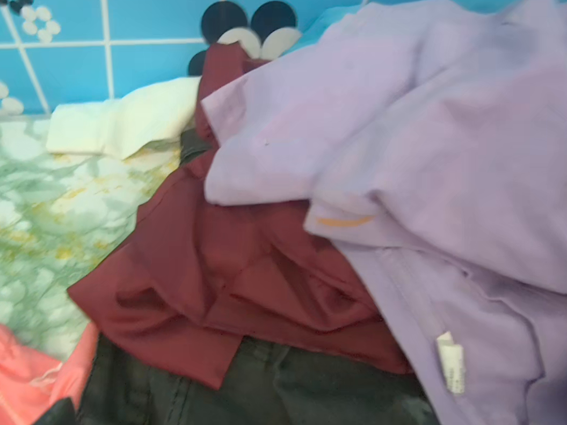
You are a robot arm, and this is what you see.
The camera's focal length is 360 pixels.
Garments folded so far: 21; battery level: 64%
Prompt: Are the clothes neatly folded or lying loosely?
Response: They are lying loosely in a rumpled pile.

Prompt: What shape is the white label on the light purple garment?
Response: Roughly rectangular

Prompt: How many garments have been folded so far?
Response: 21 garments

Prompt: Depth ordering question: the maroon garment at (224, 288) in front of the lilac shirt at (470, 165) relative to the camera? (Y/N)
Response: N.

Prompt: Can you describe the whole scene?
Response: Several rumpled pieces of clothing are piled together, including light purple, dark red, dark and coral-pink items. They lie on a green and white patterned surface. Behind them is a blue area with white lines and black and white rounded shapes.

Prompt: what depth is the spot at pixel (254, 268) at
Answer in a sentence.
Response: Its depth is about 9.7 in.

